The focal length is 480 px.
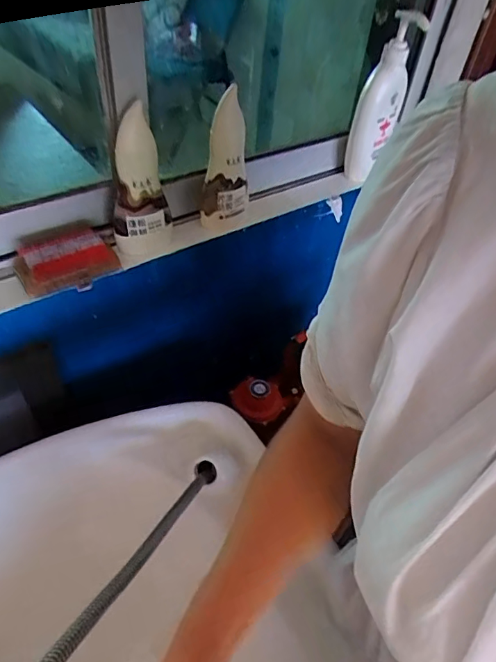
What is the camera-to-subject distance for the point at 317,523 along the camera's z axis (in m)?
0.370

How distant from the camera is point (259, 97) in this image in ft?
7.277

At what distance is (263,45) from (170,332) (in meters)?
1.998

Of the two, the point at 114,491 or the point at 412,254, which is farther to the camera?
the point at 114,491

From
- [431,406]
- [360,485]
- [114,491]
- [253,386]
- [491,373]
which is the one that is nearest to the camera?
[491,373]

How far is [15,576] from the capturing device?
0.513 m

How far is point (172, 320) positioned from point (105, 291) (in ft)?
0.473

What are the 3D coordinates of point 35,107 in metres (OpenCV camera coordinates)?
(-0.510, -0.536, 1.141)

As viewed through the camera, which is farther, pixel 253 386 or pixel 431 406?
pixel 253 386

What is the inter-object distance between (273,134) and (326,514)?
2.245m

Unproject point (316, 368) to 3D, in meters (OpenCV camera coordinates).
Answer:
(0.049, 0.027, 0.339)

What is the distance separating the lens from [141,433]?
0.616m

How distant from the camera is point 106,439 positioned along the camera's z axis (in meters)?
0.601

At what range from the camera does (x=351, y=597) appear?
17.23 inches

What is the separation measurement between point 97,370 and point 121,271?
0.182m

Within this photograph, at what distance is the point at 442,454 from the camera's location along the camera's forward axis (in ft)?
0.743

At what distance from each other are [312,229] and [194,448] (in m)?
0.407

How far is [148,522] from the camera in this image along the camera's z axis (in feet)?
1.929

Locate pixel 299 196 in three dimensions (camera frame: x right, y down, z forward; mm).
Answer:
(84, -222, 783)

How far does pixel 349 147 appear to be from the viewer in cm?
77.1

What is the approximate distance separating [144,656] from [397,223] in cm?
59.8

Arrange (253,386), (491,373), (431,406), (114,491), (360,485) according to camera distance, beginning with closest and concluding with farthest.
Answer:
(491,373), (431,406), (360,485), (114,491), (253,386)
